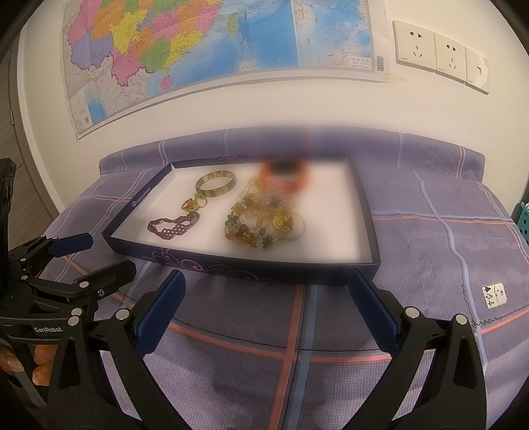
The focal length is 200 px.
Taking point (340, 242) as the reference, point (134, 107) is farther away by 7.7 inches.
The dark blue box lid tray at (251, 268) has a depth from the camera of 6.0 inches.
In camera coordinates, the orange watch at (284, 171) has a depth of 11.3 inches.
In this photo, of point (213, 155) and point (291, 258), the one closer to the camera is point (291, 258).
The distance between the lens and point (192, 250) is 7.9 inches.
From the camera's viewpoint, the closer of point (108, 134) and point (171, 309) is point (171, 309).
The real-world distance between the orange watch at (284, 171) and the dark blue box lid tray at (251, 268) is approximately 6.8 inches.
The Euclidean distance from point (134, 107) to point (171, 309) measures 20.3 inches.
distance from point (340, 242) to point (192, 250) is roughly 5.9 inches
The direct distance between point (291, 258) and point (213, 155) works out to 11.9 inches.
